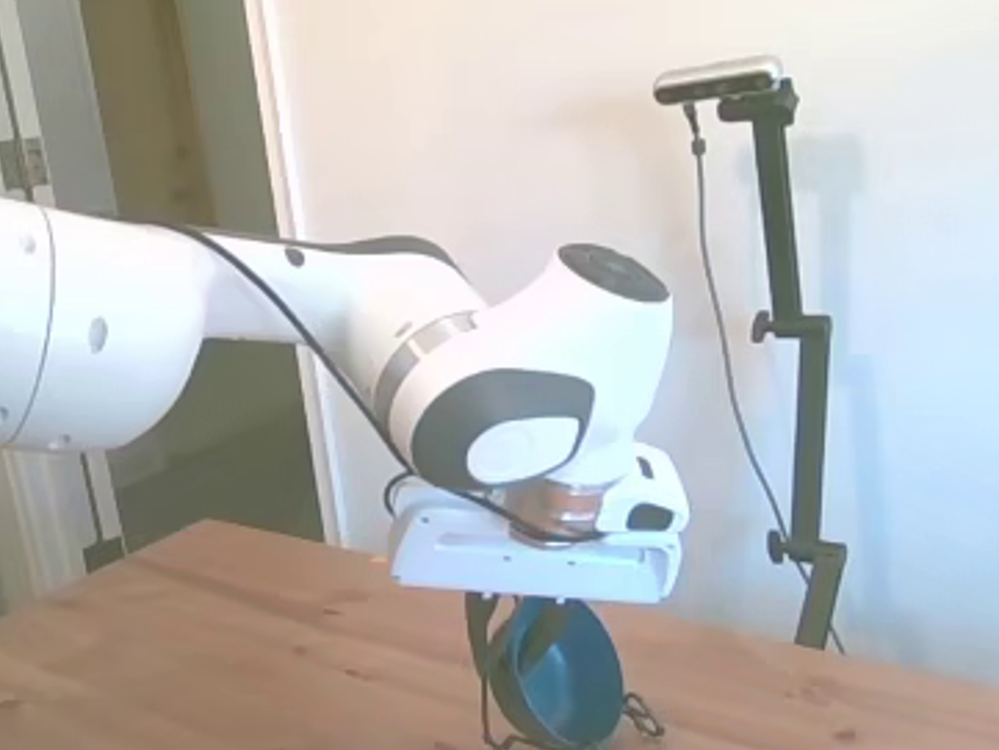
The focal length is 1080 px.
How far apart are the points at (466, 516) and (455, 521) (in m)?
0.008
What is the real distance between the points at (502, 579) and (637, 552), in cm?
9.3
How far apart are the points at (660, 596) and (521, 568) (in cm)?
10.1
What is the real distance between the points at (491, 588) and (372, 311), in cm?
22.7
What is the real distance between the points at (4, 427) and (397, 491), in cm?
31.6
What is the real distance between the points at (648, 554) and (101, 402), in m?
0.413
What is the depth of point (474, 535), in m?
0.719
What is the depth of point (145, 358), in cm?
46.8
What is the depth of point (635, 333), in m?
0.602
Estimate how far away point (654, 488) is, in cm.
69.7
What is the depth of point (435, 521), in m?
0.708
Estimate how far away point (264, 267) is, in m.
0.608
